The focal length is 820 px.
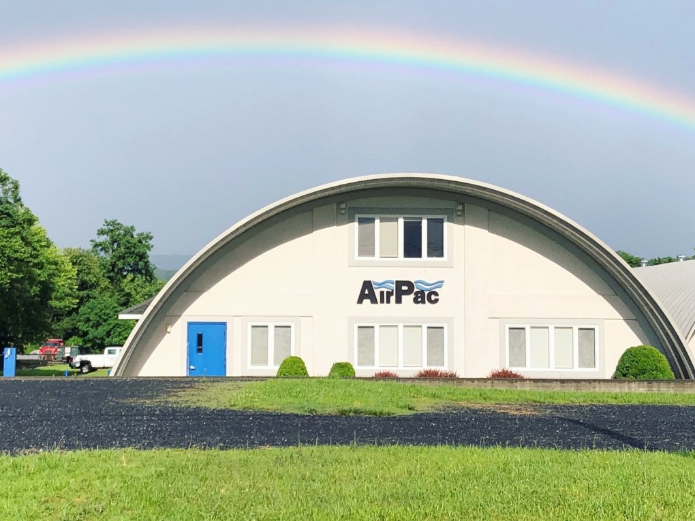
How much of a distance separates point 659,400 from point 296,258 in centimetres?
1269

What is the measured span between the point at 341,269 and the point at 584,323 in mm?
8495

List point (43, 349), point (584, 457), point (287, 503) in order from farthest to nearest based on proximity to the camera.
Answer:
point (43, 349) > point (584, 457) > point (287, 503)

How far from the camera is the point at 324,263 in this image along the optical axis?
2768 centimetres

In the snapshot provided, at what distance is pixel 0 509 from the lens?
6.64m

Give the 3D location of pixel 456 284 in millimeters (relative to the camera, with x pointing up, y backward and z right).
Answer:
(-805, -27807, 3677)

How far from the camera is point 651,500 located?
7.19 m

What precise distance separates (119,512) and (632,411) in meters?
12.9

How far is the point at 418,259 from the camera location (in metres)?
27.8

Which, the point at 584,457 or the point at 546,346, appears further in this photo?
the point at 546,346

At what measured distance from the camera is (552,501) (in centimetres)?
714

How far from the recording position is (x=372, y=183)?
88.7 feet

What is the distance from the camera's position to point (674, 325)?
26.6 metres

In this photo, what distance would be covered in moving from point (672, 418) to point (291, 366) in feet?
42.1

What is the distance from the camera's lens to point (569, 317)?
28097 mm

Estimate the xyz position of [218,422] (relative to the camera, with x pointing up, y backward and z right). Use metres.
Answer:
(-2.58, -13.08, -2.05)

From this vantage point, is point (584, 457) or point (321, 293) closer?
point (584, 457)

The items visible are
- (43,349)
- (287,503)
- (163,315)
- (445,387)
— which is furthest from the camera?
(43,349)

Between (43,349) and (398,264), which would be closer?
(398,264)

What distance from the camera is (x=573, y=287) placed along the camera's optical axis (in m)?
28.3

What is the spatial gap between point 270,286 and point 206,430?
15572 mm

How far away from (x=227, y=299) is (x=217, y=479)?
19.8 meters

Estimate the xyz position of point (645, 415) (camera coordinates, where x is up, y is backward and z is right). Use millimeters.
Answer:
(-2977, -15869, 5716)
